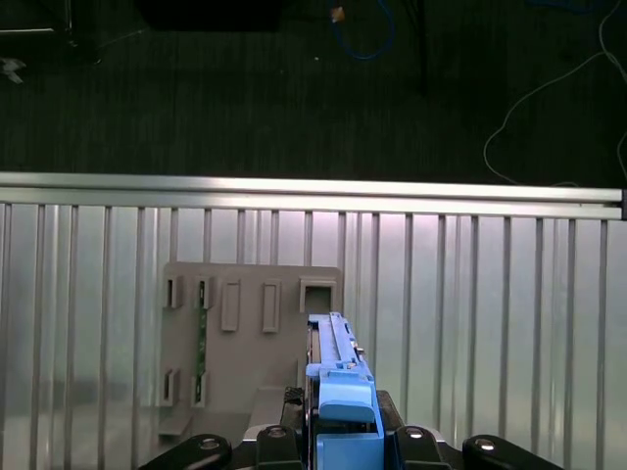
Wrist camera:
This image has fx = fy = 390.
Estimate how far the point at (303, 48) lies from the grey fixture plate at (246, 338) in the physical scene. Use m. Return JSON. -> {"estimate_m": 1.113}
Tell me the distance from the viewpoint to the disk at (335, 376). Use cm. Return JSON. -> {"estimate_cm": 13.2}
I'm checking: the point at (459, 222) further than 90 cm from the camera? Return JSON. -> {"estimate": false}
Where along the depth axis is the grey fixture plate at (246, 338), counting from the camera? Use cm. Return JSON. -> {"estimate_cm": 44.6}
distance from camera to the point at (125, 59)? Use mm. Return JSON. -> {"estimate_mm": 1260}
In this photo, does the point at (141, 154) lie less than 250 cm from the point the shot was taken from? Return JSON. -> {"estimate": true}
